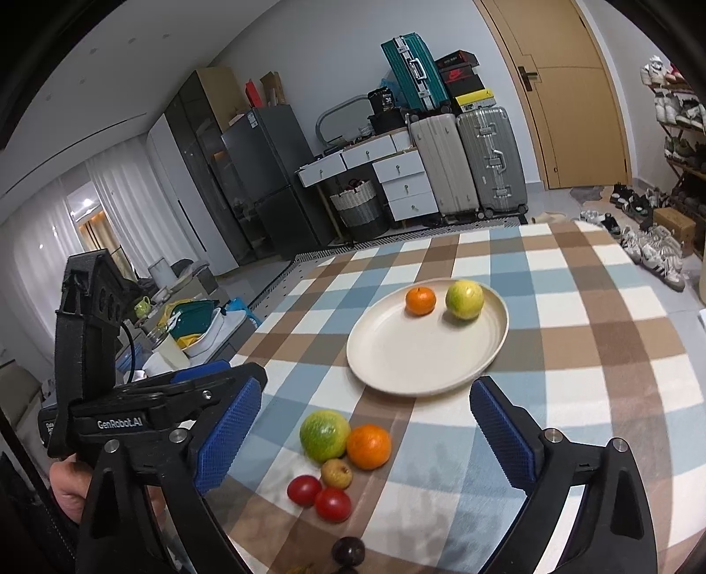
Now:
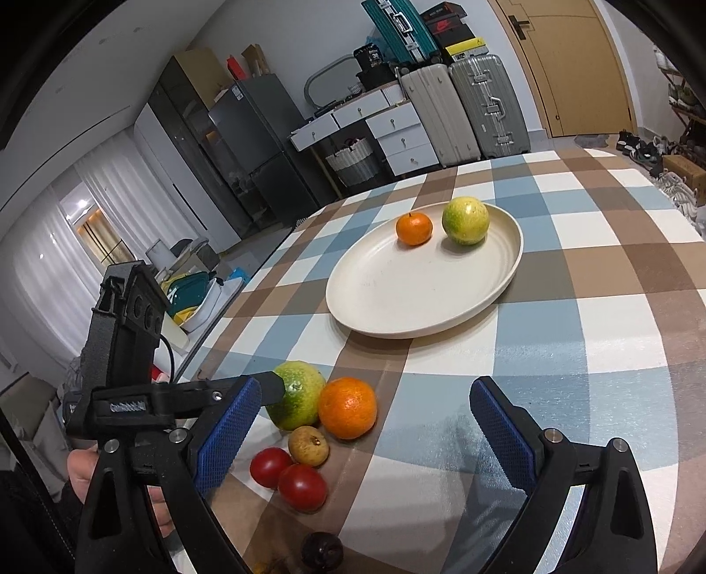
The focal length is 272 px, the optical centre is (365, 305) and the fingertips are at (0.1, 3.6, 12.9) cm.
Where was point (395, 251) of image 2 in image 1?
[403, 318]
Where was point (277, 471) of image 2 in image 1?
[313, 492]
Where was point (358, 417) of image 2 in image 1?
[379, 454]
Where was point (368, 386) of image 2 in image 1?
[385, 431]
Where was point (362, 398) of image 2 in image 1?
[382, 440]
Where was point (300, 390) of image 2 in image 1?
[333, 432]
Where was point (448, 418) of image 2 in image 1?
[445, 455]
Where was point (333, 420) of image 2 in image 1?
[361, 455]
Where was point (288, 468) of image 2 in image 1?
[322, 490]
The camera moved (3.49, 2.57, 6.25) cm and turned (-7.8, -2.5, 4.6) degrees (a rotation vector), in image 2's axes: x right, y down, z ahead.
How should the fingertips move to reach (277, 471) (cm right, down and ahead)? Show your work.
In image 1: (313, 492)
Lens distortion: too large to triangulate
Depth by eye ≈ 15.6 cm
Right of the camera ≈ -6.1 cm
Down from the camera ≈ 11.5 cm
Offset = (right, down, depth) − fingertips = (-6.1, 11.5, 15.6) − (0.1, 3.6, 12.9) = (-6.2, 7.9, 2.7) cm
Would closing now pinch that exact spot? no
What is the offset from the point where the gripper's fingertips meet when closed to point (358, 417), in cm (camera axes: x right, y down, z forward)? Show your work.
In image 1: (379, 454)
Lens distortion: too large to triangulate
Depth by eye ≈ 16.1 cm
Right of the camera ≈ -0.5 cm
Down from the camera ≈ 7.1 cm
Offset = (right, down, depth) − fingertips = (-0.5, 7.1, 16.1) − (0.1, 3.6, 12.9) = (-0.6, 3.5, 3.2) cm
Would closing now pinch that exact spot? no
